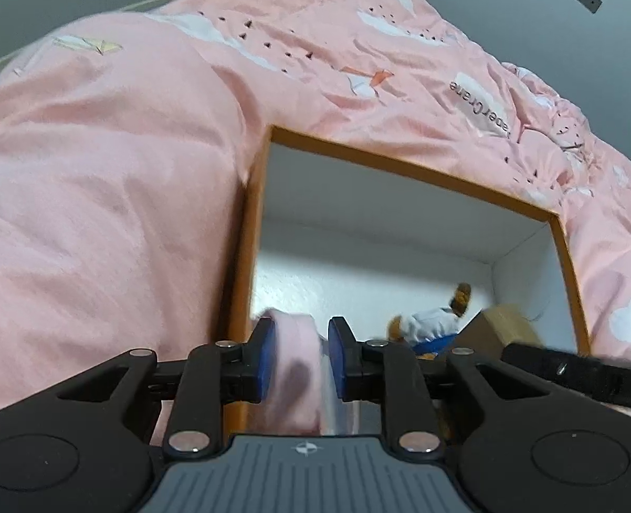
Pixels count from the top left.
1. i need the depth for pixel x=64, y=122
21.3 cm
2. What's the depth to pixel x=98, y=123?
22.4 cm
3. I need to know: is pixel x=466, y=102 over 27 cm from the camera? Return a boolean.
true
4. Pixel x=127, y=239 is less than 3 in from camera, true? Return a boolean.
false
